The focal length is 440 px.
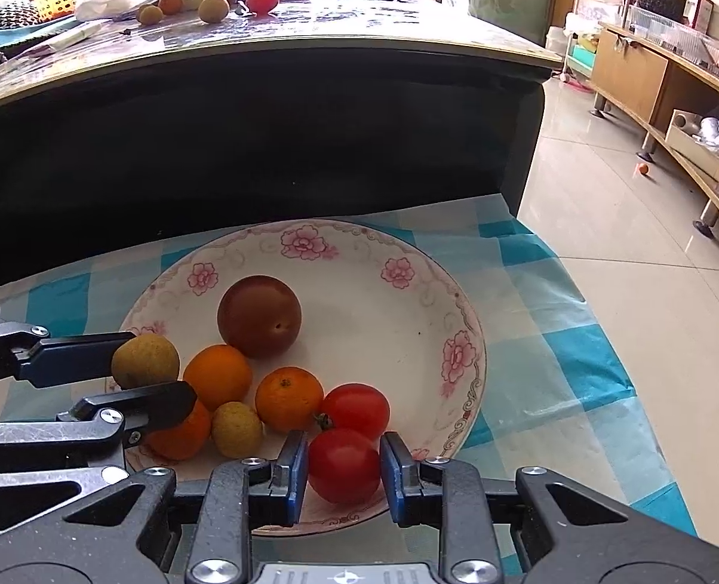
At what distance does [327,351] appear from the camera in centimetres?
22.7

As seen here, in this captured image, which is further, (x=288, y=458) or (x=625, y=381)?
(x=625, y=381)

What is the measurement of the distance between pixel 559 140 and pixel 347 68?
1.246m

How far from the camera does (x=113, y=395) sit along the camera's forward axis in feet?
0.409

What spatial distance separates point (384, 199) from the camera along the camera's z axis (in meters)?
0.305

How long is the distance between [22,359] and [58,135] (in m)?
0.190

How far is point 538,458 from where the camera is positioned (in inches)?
7.52

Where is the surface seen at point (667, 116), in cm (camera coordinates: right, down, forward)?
(96.4, -58.0, 106.8)

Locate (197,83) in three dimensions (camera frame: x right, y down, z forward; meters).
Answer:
(-0.094, -0.126, 0.230)

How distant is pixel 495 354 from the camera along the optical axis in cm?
23.4

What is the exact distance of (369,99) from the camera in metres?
0.254

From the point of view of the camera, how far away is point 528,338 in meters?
0.242

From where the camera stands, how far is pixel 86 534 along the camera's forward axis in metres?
0.054

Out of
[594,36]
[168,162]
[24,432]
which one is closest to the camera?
[24,432]

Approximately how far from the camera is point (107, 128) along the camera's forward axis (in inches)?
9.35

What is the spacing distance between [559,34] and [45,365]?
7.936ft

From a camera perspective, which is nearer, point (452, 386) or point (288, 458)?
point (288, 458)

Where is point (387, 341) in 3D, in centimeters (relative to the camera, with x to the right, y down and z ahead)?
(1.5, 2.6, 23.0)

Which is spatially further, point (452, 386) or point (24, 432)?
point (452, 386)

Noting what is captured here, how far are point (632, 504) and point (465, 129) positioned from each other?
243 mm

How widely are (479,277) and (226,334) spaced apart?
6.15 inches

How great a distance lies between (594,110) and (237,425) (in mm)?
1836

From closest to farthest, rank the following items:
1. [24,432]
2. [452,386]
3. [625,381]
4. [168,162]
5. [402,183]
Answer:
[24,432] → [452,386] → [625,381] → [168,162] → [402,183]
